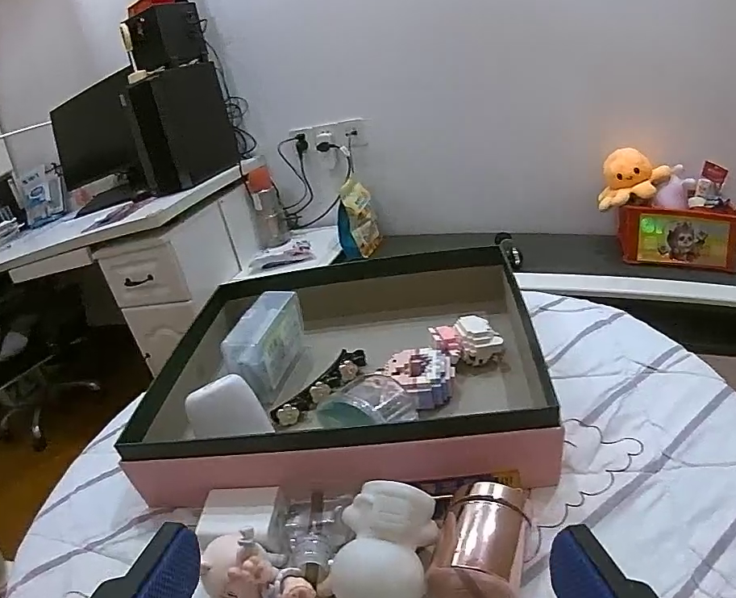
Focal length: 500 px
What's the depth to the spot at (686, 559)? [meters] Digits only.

0.19

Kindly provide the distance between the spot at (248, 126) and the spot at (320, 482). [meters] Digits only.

1.51

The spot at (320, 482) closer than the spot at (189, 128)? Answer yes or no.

Yes.

